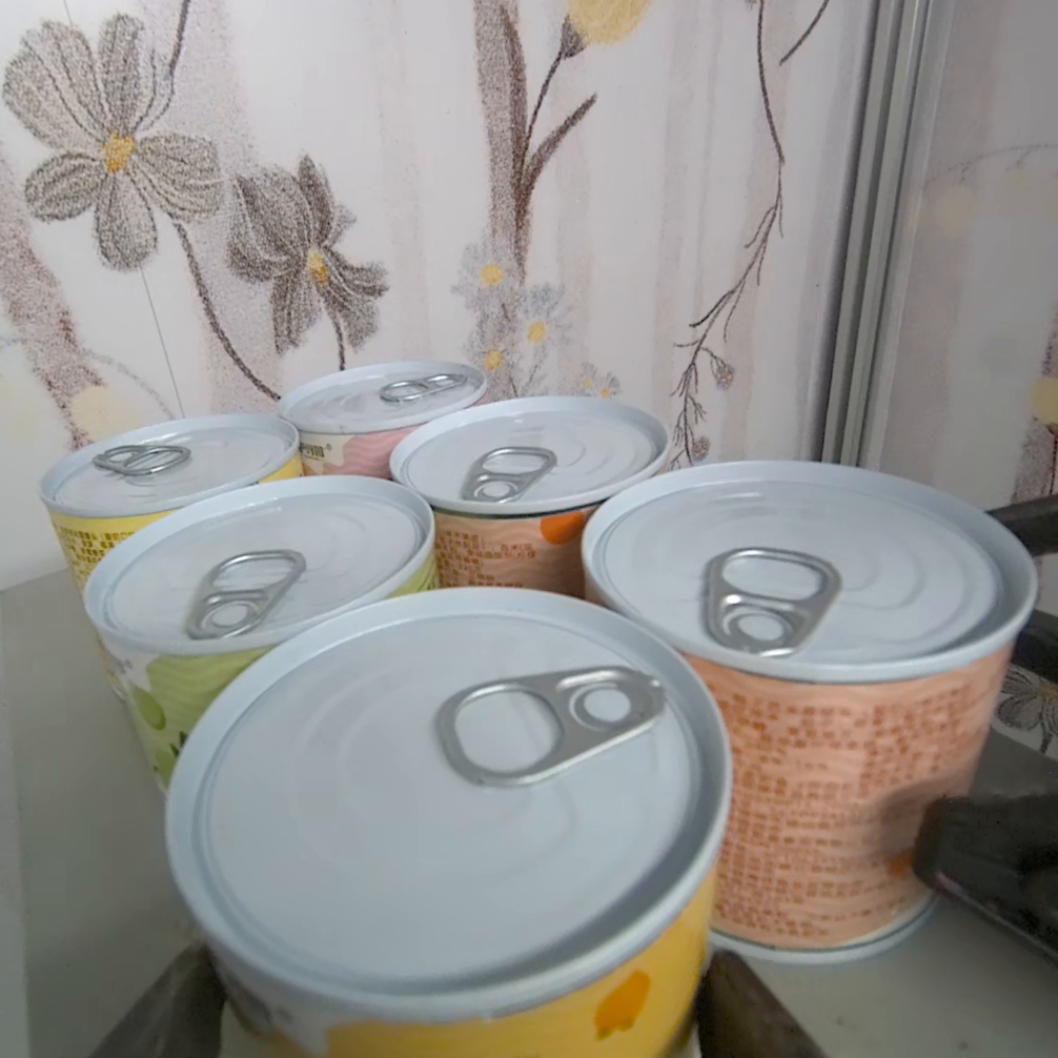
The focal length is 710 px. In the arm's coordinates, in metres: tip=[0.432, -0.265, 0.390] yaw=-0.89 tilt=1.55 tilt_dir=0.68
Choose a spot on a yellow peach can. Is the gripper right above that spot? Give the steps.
Yellow peach can: at (447, 833)
Going straight down, the gripper lands at: (453, 981)
Error right in the picture ≈ 0.002 m
Error up in the picture ≈ 0.002 m
Picture right, in the arm's axes = (cos(yaw), sin(yaw)) = (cos(-0.89), sin(-0.89)) = (0.629, -0.777)
Picture up, in the arm's axes = (-sin(yaw), cos(yaw)) = (0.777, 0.629)
Move = error right * picture right + error up * picture up = 0.002 * (0.629, -0.777) + 0.002 * (0.777, 0.629) = (0.003, 0.000) m
Goal = tip + move = (0.432, -0.265) + (0.003, 0.000) = (0.435, -0.265) m
Length of the move = sqrt(0.003^2 + 0.000^2) = 0.003 m
Lined up (within 0.02 m)? 0.003 < 0.02, so yes
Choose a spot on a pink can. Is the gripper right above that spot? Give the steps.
Pink can: at (363, 408)
Going straight down, the gripper lands at: (453, 981)
Error right in the picture ≈ -0.027 m
Error up in the picture ≈ 0.183 m
Picture right, in the arm's axes = (cos(yaw), sin(yaw)) = (cos(-0.89), sin(-0.89)) = (0.629, -0.777)
Picture up, in the arm's axes = (-sin(yaw), cos(yaw)) = (0.777, 0.629)
Move = error right * picture right + error up * picture up = -0.027 * (0.629, -0.777) + 0.183 * (0.777, 0.629) = (0.125, 0.136) m
Goal = tip + move = (0.432, -0.265) + (0.125, 0.136) = (0.557, -0.129) m
Length of the move = sqrt(0.125^2 + 0.136^2) = 0.185 m
Lined up (within 0.02 m)? 0.185 >= 0.02, so no
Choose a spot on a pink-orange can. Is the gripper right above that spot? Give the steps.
Pink-orange can: at (839, 592)
Going straight down, the gripper lands at: (453, 981)
Error right in the picture ≈ 0.069 m
Error up in the picture ≈ 0.044 m
Picture right, in the arm's axes = (cos(yaw), sin(yaw)) = (cos(-0.89), sin(-0.89)) = (0.629, -0.777)
Picture up, in the arm's axes = (-sin(yaw), cos(yaw)) = (0.777, 0.629)
Move = error right * picture right + error up * picture up = 0.069 * (0.629, -0.777) + 0.044 * (0.777, 0.629) = (0.078, -0.026) m
Goal = tip + move = (0.432, -0.265) + (0.078, -0.026) = (0.510, -0.291) m
Length of the move = sqrt(0.078^2 + (-0.026)^2) = 0.082 m
Lined up (within 0.02 m)? 0.082 >= 0.02, so no
